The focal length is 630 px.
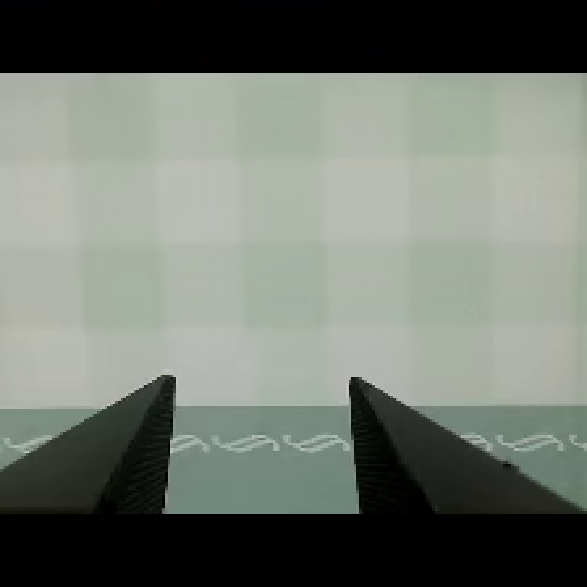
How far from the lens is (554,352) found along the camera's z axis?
30.4 cm

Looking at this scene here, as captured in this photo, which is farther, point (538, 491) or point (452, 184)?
point (452, 184)

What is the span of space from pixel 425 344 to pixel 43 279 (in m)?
0.189

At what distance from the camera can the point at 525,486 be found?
0.075 meters

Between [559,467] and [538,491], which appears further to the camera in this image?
[559,467]

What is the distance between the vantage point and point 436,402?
30.8cm

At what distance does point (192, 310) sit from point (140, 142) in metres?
0.083

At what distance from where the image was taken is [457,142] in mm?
292

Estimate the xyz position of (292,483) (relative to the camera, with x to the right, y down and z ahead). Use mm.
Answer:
(9, 90, 316)

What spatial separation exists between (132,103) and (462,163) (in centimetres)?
15.7

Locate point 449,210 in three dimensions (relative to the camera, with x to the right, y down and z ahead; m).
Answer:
(0.083, -0.044, 0.297)

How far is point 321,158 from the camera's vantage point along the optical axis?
295 mm

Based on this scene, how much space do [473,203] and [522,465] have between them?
5.16 inches

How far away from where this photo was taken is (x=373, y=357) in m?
0.307

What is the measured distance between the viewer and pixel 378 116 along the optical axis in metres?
0.292

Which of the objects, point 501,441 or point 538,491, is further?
point 501,441

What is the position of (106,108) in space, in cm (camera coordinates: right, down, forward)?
(-7.9, -9.2, 29.6)

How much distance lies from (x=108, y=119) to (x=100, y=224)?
0.162 feet

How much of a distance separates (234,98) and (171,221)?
6.5 centimetres

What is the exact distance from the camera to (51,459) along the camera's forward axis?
81mm

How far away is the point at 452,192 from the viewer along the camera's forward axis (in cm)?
29.5
